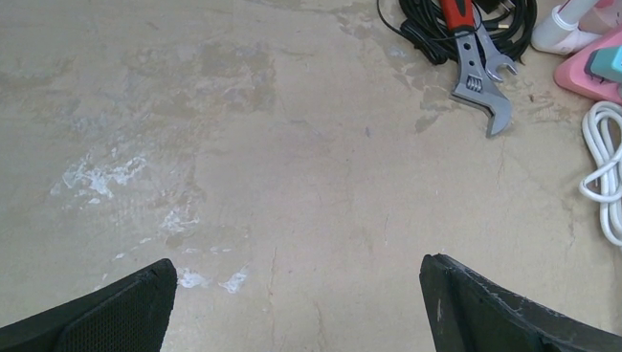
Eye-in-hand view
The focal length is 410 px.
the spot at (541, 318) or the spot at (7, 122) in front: The spot at (541, 318).
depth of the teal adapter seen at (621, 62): 40.2 centimetres.
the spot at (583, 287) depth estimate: 39.2 centimetres.
